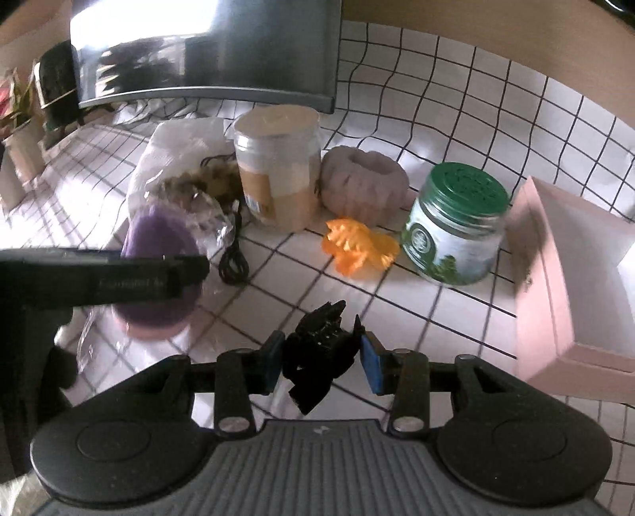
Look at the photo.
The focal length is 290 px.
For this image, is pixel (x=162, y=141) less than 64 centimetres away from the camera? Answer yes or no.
yes

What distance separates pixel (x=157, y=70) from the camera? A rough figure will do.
34 centimetres

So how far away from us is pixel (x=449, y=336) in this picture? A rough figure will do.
21 centimetres

